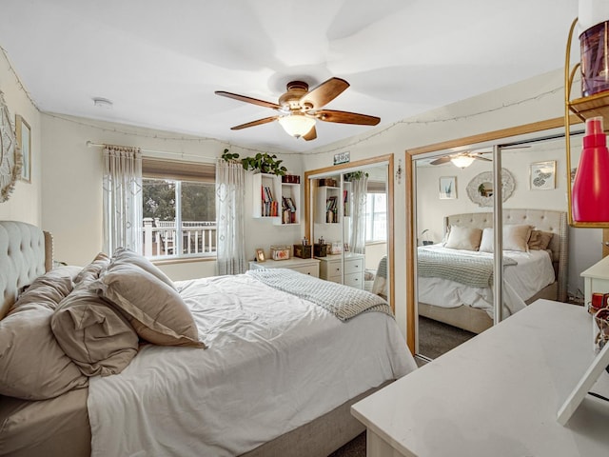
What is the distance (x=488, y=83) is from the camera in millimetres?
2236

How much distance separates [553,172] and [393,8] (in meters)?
1.70

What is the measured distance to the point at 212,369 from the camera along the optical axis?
1281 mm

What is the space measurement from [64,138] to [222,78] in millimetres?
1966

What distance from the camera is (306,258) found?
435 centimetres

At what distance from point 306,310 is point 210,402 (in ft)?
2.50

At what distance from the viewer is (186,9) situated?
1428mm

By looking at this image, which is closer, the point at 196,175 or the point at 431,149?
the point at 431,149

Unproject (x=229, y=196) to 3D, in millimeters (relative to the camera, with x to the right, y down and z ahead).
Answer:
(-979, -418, 3809)

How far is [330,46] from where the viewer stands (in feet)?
5.66

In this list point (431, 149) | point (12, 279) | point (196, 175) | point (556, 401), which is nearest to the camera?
point (556, 401)

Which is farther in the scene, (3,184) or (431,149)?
(431,149)

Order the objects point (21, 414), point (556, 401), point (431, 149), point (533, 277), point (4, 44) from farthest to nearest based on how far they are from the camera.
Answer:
point (431, 149) > point (533, 277) > point (4, 44) > point (21, 414) > point (556, 401)

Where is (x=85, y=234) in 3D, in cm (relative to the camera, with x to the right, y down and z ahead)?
(-229, 6, 303)

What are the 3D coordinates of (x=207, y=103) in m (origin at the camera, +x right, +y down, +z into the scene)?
(-0.86, -1.11, 2.59)

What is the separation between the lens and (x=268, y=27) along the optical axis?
5.11 feet

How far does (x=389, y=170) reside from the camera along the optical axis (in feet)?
10.3

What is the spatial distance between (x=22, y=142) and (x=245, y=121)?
180cm

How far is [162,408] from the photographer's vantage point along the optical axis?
3.76 ft

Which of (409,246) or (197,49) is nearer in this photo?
(197,49)

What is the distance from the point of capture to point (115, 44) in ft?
5.62

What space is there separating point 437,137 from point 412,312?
1.74 m

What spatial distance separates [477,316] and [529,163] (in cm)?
134
